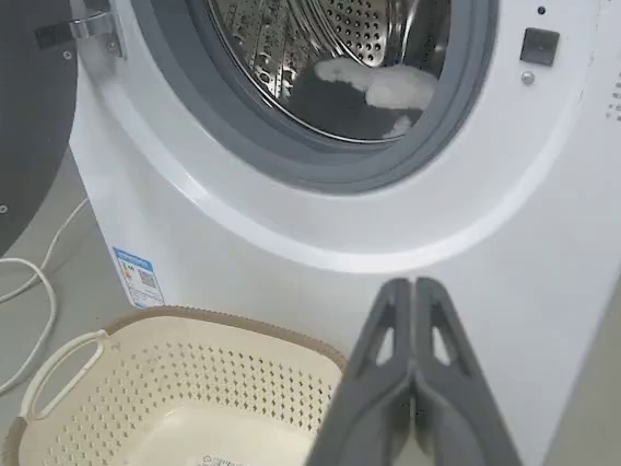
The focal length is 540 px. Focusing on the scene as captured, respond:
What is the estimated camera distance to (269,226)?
591mm

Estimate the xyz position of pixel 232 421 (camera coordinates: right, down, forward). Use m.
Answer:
(-0.097, 0.236, 0.680)

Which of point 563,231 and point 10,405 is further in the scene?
point 10,405

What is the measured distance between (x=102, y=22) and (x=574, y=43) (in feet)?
1.41

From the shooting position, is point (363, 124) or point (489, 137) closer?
point (489, 137)

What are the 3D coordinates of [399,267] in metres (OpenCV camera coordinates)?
(0.082, 0.032, 0.493)

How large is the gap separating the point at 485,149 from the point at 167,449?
51.3cm

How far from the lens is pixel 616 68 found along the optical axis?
1.003ft

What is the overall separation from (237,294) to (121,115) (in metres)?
0.23

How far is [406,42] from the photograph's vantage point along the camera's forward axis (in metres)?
0.79

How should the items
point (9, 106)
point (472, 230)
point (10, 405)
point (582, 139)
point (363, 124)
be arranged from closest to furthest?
point (582, 139) < point (472, 230) < point (9, 106) < point (363, 124) < point (10, 405)

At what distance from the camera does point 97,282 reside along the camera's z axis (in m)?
0.94

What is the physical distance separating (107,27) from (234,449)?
47.5cm

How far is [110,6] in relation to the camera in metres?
0.54

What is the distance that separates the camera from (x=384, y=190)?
0.48 meters

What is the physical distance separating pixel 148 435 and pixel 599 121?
60.8 cm

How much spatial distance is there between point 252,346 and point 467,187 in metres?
0.32

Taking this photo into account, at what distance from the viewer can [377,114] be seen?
0.61 meters

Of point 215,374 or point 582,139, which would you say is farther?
point 215,374

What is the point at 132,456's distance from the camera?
2.149 ft

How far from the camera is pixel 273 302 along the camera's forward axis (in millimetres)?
633

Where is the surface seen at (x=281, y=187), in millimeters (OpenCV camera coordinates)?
(-28, -45, 554)

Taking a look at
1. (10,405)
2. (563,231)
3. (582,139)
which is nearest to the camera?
(582,139)
